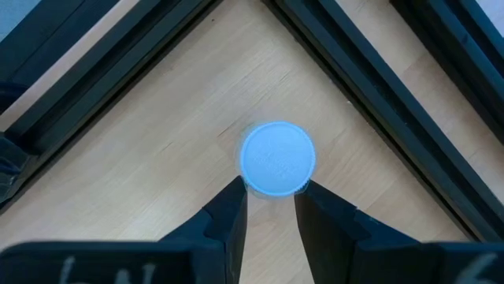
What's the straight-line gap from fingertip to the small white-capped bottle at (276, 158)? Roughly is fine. Approximately 3 cm.
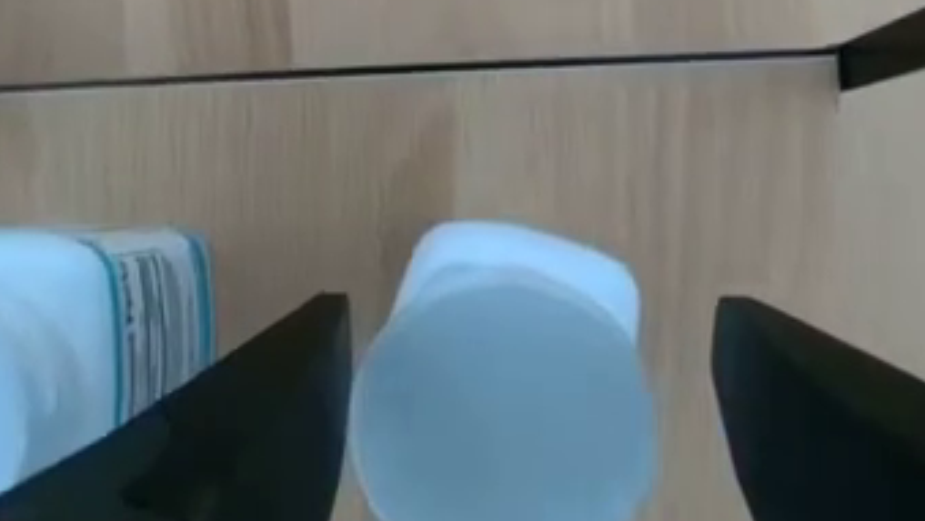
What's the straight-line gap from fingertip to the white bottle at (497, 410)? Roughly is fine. Approximately 1 cm.
